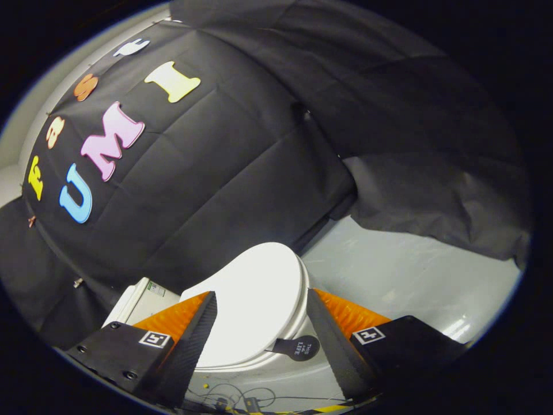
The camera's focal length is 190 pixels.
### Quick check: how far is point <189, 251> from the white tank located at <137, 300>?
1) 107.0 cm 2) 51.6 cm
2

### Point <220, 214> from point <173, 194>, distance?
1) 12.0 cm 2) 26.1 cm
2

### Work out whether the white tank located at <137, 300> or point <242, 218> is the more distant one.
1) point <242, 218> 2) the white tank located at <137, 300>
1

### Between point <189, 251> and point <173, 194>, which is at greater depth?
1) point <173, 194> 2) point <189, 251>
2

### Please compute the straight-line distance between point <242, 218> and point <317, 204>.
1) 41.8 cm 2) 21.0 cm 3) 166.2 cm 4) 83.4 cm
1

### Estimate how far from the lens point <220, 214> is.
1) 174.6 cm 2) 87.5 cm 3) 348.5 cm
2

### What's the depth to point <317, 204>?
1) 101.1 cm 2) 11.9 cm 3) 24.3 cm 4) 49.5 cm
1

